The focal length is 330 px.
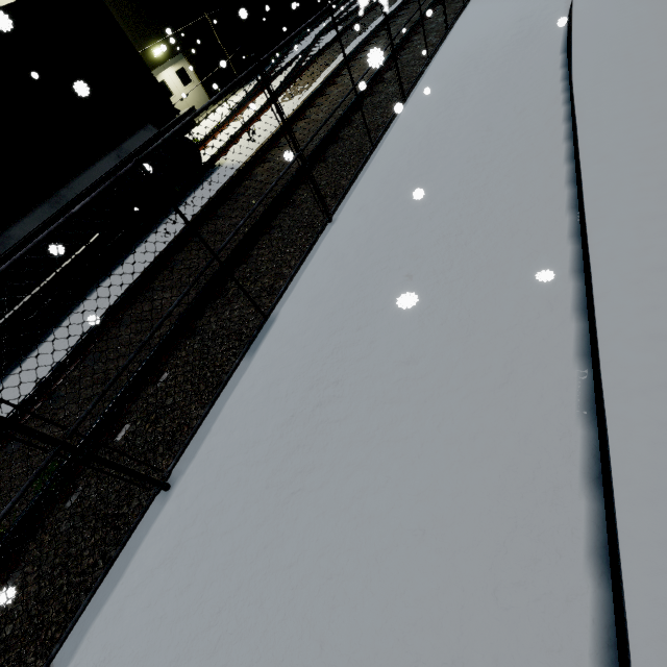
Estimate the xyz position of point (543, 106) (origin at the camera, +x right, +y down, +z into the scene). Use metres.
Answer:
(3.47, -3.75, 5.52)

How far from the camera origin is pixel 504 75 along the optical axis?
667 cm

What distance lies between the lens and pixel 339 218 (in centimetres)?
522

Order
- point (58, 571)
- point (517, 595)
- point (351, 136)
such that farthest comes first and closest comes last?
point (351, 136) > point (58, 571) > point (517, 595)

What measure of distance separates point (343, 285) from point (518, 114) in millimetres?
4639

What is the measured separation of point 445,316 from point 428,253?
989mm

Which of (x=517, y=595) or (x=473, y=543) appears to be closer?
(x=517, y=595)

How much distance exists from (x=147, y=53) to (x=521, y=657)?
2185 centimetres

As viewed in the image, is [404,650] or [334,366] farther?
[334,366]

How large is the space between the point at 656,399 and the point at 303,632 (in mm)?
2789

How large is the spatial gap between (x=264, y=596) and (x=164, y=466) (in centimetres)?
158

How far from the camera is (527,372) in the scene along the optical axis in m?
2.89

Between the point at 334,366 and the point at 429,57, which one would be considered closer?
the point at 334,366

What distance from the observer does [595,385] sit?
93.4 inches

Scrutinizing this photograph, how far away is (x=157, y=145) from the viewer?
9.58 feet

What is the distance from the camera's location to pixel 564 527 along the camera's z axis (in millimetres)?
2168

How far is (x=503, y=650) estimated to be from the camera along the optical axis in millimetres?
1945

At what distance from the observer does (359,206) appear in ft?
17.0

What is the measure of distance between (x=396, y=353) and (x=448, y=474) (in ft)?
4.11

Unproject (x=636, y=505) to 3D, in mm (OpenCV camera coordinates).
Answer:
(1592, 907, 1754)

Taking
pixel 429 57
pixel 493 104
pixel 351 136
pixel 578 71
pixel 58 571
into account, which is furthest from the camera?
pixel 429 57

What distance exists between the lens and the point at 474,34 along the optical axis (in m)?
8.22

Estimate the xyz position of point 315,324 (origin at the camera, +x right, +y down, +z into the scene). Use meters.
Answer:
(-0.21, -0.10, 3.85)
